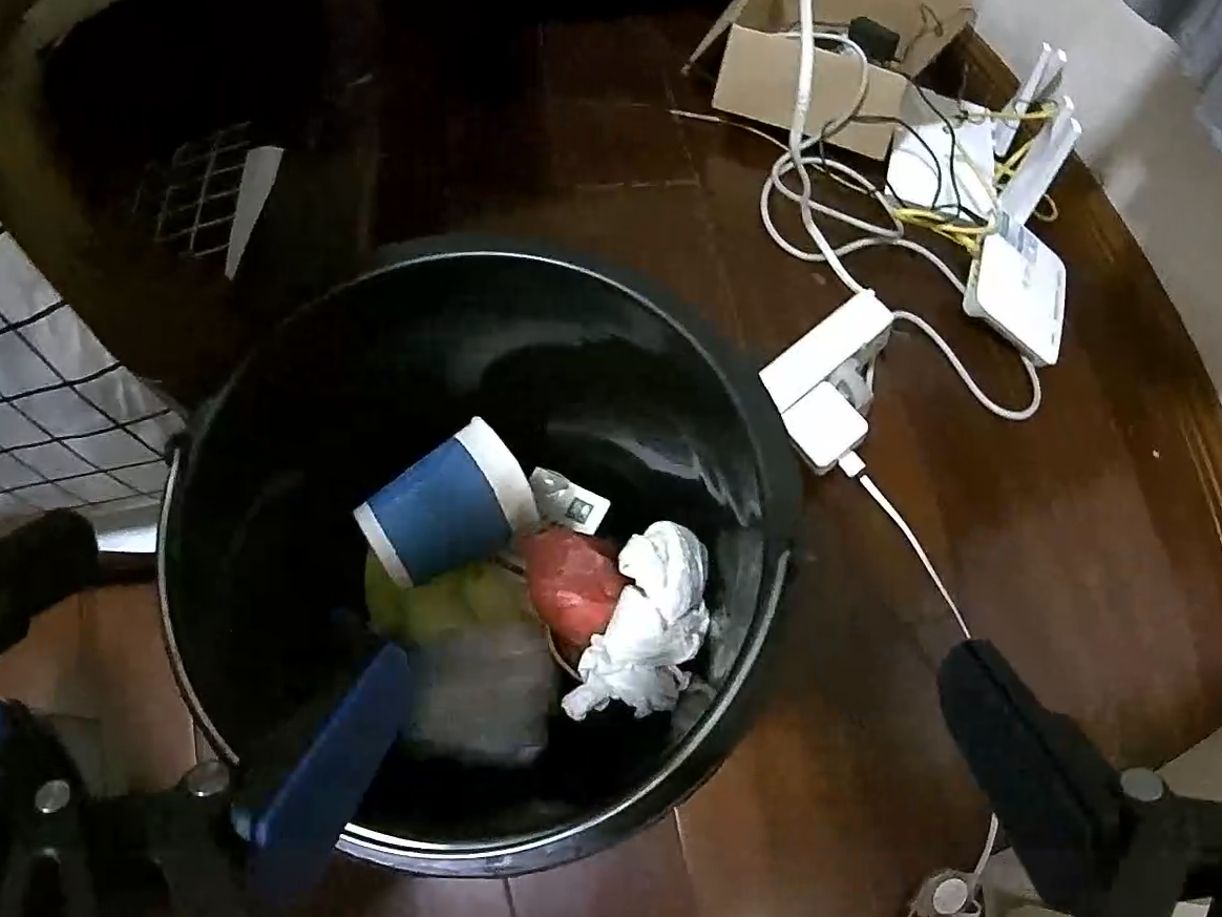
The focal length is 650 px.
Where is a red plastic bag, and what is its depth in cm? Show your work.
Pixel: (574, 582)
Edges: (557, 526), (592, 636)
Span in the image = √((592 - 557)² + (636 - 526)²) = 115 px
Actual span ≈ 5.3 cm
Depth = focal length × actual span / span in the image = 650 × 5.3 / 115 = 30.0 cm
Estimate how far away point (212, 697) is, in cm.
17.1
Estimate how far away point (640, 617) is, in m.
0.258
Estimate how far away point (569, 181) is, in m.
0.587
